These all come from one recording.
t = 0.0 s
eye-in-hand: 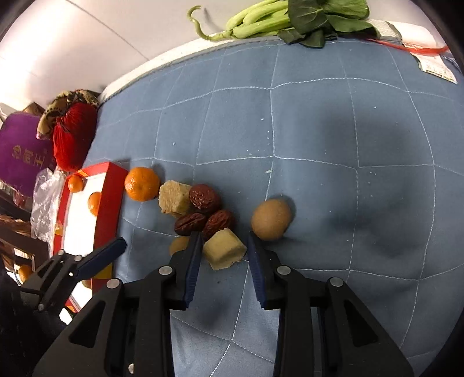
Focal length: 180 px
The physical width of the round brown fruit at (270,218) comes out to 24mm.
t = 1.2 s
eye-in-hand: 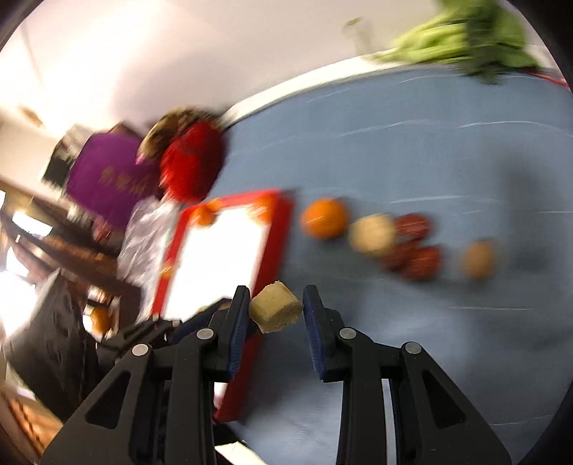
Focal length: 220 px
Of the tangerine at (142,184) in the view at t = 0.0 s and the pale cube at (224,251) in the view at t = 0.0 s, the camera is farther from the tangerine.
